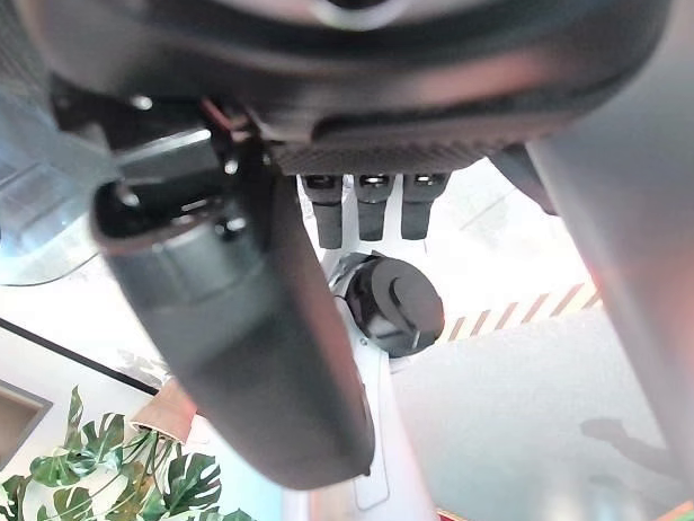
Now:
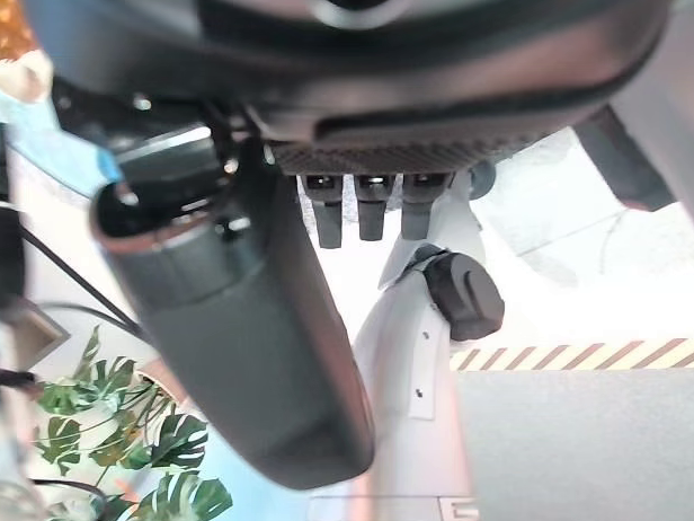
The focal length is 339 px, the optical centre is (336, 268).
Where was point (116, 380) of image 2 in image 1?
[108, 439]
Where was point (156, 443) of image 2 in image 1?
[167, 491]
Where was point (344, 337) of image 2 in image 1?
on the gripper
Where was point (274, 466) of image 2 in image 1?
on the gripper
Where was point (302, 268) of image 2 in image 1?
on the gripper
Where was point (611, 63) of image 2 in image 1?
on the gripper
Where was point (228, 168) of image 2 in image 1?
on the gripper
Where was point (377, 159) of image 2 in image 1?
on the gripper
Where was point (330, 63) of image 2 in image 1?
on the gripper
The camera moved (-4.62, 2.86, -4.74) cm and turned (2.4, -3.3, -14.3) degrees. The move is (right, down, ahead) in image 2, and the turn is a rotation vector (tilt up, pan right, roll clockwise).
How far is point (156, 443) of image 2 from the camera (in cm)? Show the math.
Match in image 1: (167, 491)
Lens distortion: small
Without the rotation = (167, 491) rotated by (-2.4, 3.3, 14.3) degrees = (136, 458)
Parallax in x = 136 - 156 = -20 px
Pixels from centre = 136 - 336 = -200 px
Depth = (focal length * move right - pixels from centre * move ahead) / parallax = (339 * (-4.62) - (-200) * (-4.74)) / (-20) = (-1566.18 - 948) / (-20) = -2514.18 / (-20) = 125.7 cm
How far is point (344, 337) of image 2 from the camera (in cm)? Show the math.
Match in image 1: it moves with the camera, so can't triangulate
Estimated depth: about 8.7 cm
